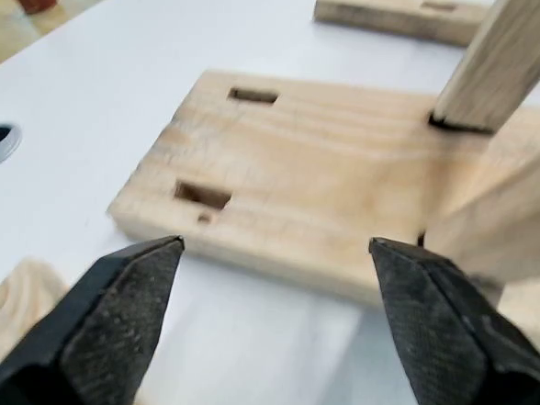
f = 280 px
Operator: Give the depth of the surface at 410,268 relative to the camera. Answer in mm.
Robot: Estimated at 71 mm.
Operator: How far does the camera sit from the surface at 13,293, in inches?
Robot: Looks like 5.8 in.
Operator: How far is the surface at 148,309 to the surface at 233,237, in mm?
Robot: Somewhere around 68 mm.
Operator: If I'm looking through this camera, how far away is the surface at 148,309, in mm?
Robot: Estimated at 73 mm.
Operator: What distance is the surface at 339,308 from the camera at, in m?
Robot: Looks like 0.144 m.
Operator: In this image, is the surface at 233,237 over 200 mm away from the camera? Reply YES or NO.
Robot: NO
